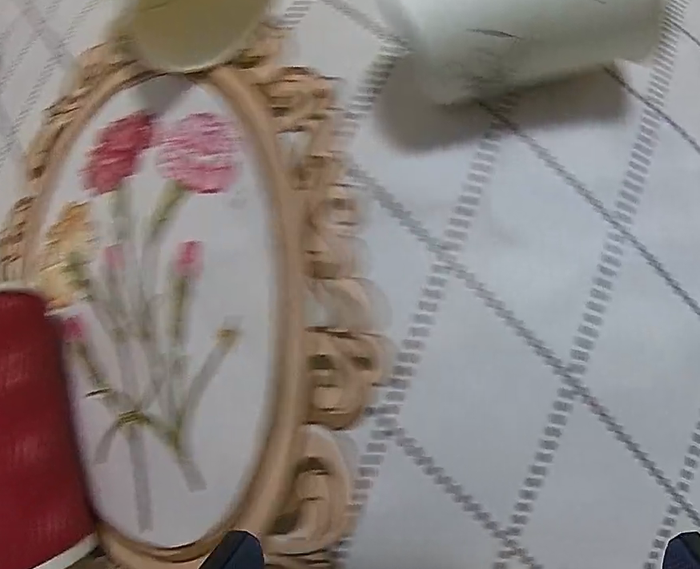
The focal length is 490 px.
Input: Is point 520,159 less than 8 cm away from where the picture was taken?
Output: nope
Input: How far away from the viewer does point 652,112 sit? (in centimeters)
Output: 17.5
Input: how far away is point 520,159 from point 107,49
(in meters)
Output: 0.248
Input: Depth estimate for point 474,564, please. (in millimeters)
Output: 152
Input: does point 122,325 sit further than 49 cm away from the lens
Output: nope
